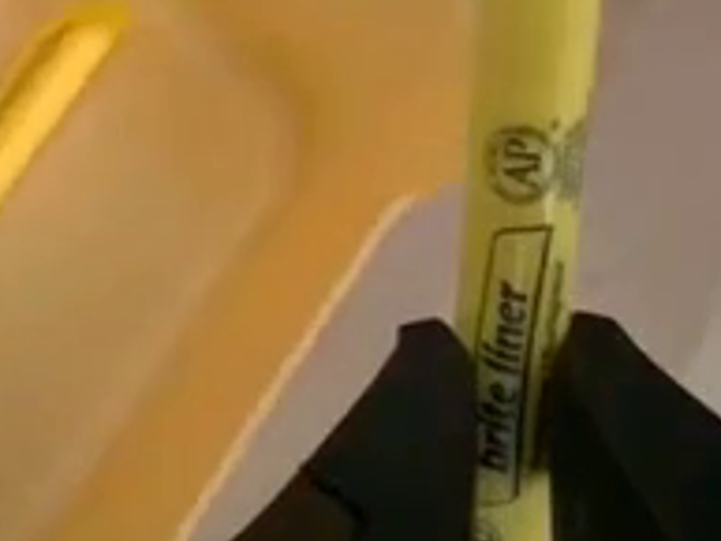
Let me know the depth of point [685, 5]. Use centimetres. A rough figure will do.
45 cm
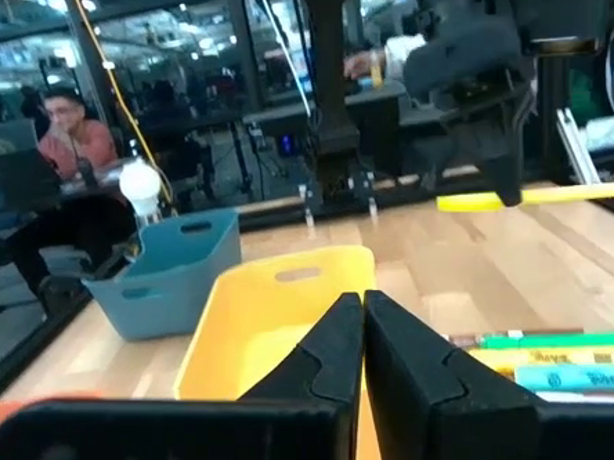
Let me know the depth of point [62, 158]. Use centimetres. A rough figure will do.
240 cm
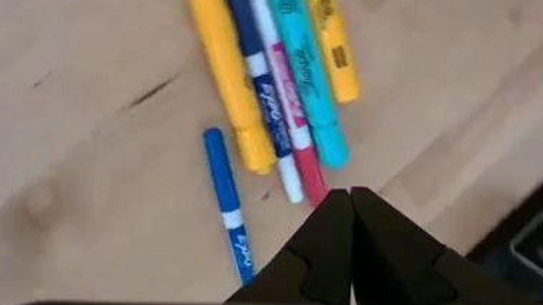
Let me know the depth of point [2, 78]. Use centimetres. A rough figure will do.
22 cm
